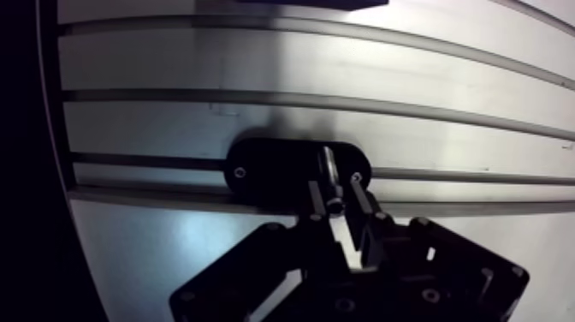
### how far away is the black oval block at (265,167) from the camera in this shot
224 mm

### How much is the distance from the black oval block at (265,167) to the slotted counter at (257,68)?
66 mm

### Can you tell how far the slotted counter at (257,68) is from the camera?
206 mm

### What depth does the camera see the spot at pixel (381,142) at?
229 mm

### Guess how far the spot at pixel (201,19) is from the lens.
194 mm

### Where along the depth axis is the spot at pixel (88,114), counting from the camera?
214 mm

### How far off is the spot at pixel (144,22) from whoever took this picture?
194 mm

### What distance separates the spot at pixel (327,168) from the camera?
191 mm

